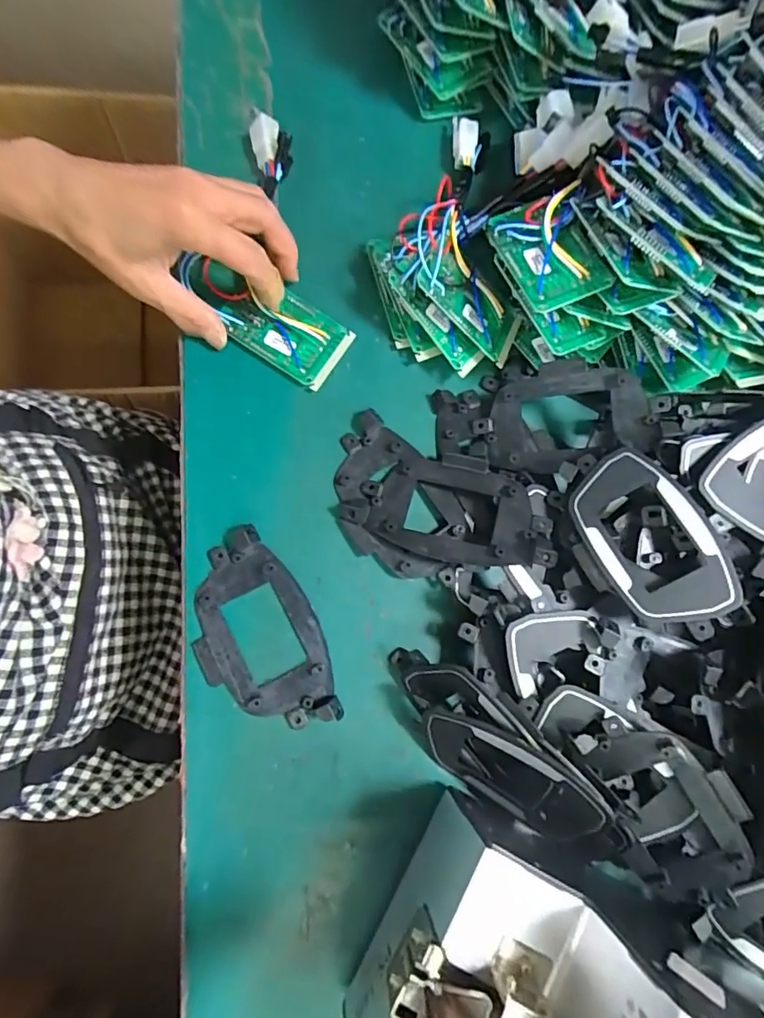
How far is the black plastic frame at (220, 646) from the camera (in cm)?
31.3
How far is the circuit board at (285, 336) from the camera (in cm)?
34.3
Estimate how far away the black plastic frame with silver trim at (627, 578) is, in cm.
29.5
